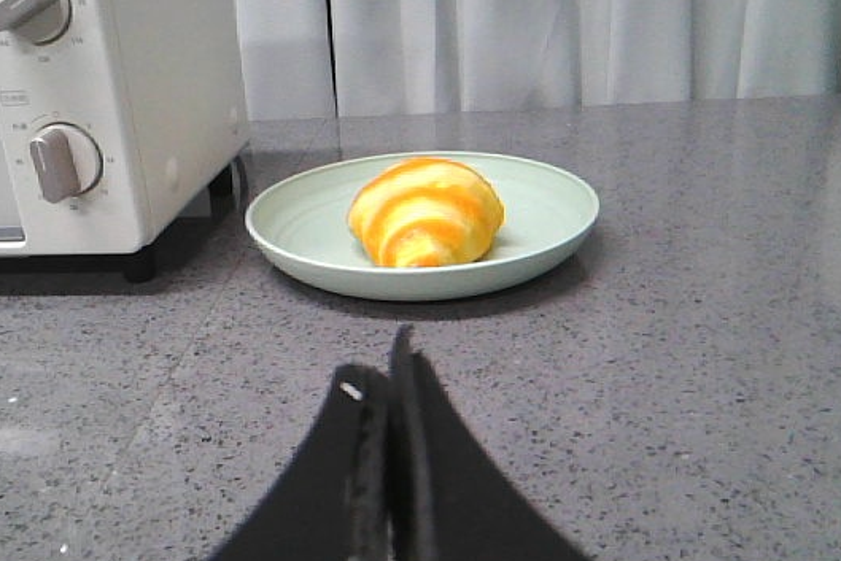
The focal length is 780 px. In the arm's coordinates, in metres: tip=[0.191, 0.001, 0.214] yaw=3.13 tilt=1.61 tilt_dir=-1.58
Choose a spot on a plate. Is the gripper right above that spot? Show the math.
Plate: at (550, 218)
Spot straight below the gripper: below the image
Error right in the image ≈ 0.089 m
Error up in the image ≈ 0.330 m
Image right, in the arm's axes = (cos(yaw), sin(yaw)) = (cos(3.13), sin(3.13)) = (-1.000, 0.012)
Image up, in the arm's axes = (-sin(yaw), cos(yaw)) = (-0.012, -1.000)
Move = error right × image right + error up × image up = 0.089 × (-1.000, 0.012) + 0.330 × (-0.012, -1.000) = (-0.093, -0.329) m
Target = tip + move = (0.191, 0.001) + (-0.093, -0.329) = (0.098, -0.328) m
Length of the move = √((-0.093)² + (-0.329)²) = 0.342 m
Lined up (within 0.02 m)? 0.342 ≥ 0.02, so no
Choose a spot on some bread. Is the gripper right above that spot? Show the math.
Bread: at (425, 212)
Spot straight below the gripper: below the image
Error right in the image ≈ 0.015 m
Error up in the image ≈ 0.268 m
Image right, in the arm's axes = (cos(yaw), sin(yaw)) = (cos(3.13), sin(3.13)) = (-1.000, 0.012)
Image up, in the arm's axes = (-sin(yaw), cos(yaw)) = (-0.012, -1.000)
Move = error right × image right + error up × image up = 0.015 × (-1.000, 0.012) + 0.268 × (-0.012, -1.000) = (-0.018, -0.268) m
Target = tip + move = (0.191, 0.001) + (-0.018, -0.268) = (0.173, -0.267) m
Length of the move = √((-0.018)² + (-0.268)²) = 0.269 m
Lined up (within 0.02 m)? 0.269 ≥ 0.02, so no
